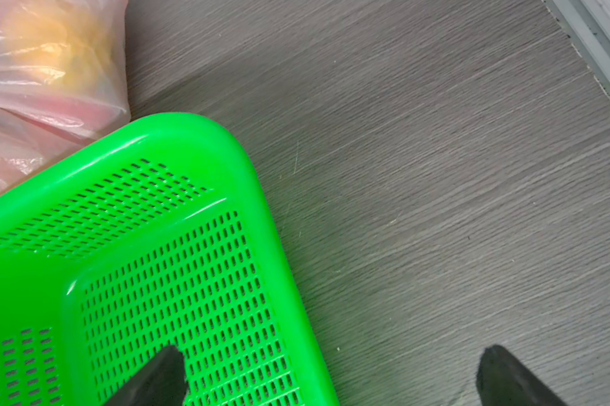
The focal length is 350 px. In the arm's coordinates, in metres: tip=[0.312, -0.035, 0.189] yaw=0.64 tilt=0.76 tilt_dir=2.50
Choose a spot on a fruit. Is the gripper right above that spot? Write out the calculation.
Fruit: pixel (59, 40)
Spot straight below the gripper: (403, 297)
Gap right in the image ≈ -0.252 m
Gap up in the image ≈ 0.179 m
Image right, in the arm's axes = (cos(yaw), sin(yaw)) = (cos(0.64), sin(0.64)) = (0.802, 0.597)
Image up, in the arm's axes = (-sin(yaw), cos(yaw)) = (-0.597, 0.802)
Move = gap right × image right + gap up × image up = -0.252 × (0.802, 0.597) + 0.179 × (-0.597, 0.802) = (-0.309, -0.007) m
Target = tip + move = (0.312, -0.035) + (-0.309, -0.007) = (0.003, -0.042) m
Distance to move = √((-0.309)² + (-0.007)²) = 0.309 m
Lined up (within 0.02 m)? 0.309 ≥ 0.02, so no
